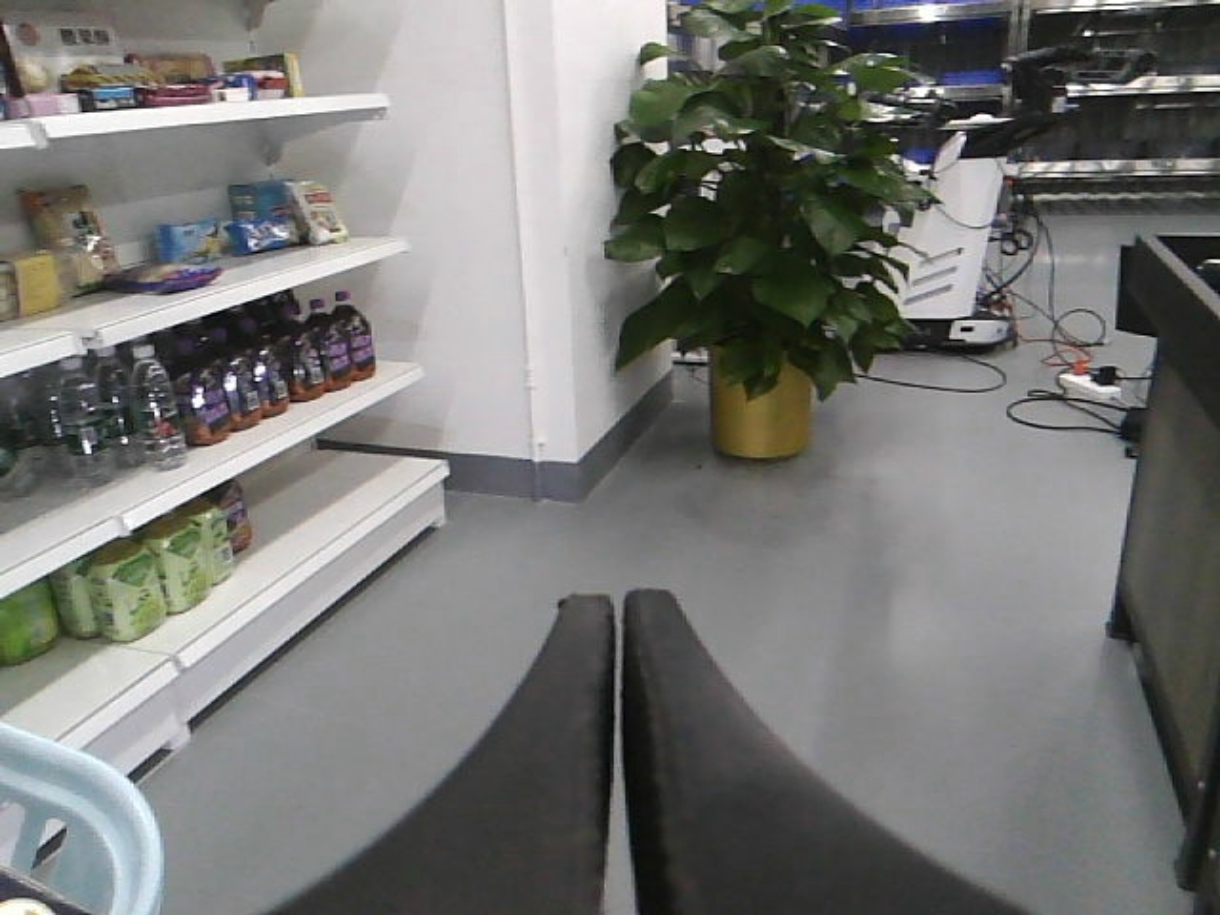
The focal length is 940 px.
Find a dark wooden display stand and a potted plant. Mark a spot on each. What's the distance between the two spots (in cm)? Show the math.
Dark wooden display stand: pixel (1167, 599), depth ≈ 146.2 cm
Potted plant: pixel (755, 172), depth ≈ 236.1 cm
Difference across the image ≈ 102.6 cm
Depth difference = 236.1 - 146.2 = 89.9 cm
Total distance = √(difference across the image² + depth difference²) = √(102.6² + 89.9²) = 136.4 cm
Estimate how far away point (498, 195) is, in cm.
226.1
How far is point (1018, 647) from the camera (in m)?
1.774
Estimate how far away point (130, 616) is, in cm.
162.1
